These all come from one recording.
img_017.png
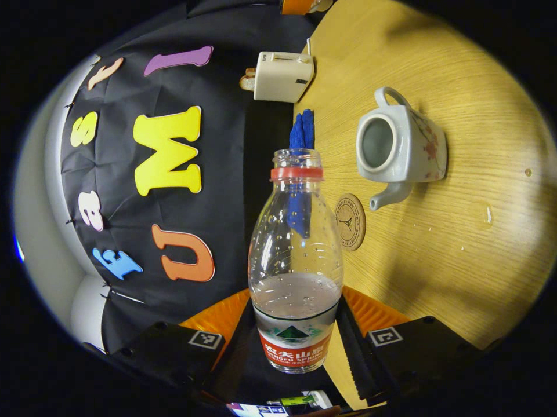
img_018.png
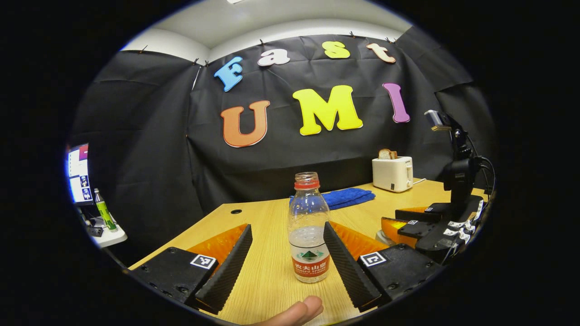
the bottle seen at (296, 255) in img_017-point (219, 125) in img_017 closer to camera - the bottle seen at (296, 255) in img_017
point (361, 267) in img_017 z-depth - 23 cm
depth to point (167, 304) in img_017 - 69 cm
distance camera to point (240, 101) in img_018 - 73 cm
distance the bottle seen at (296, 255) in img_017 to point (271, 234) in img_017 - 2 cm
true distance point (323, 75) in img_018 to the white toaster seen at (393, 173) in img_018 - 69 cm
